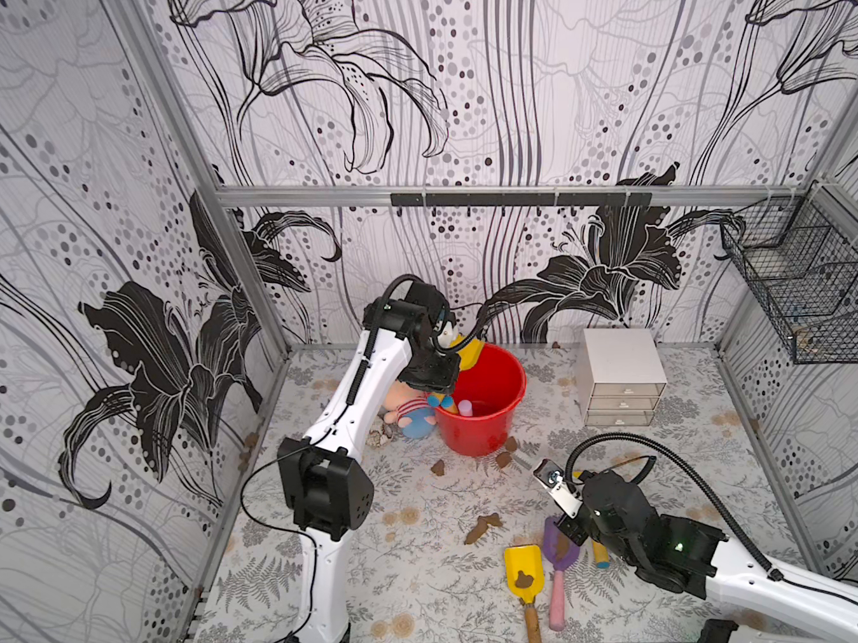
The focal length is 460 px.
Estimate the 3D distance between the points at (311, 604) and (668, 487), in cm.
71.6
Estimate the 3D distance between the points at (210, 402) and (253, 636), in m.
0.46
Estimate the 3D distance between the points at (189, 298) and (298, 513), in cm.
55.0
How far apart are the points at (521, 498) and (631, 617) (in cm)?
28.8
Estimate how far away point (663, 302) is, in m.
1.18
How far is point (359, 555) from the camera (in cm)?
88.4
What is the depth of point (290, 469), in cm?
53.2
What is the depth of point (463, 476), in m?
0.99
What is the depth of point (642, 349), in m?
1.03
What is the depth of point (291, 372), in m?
1.19
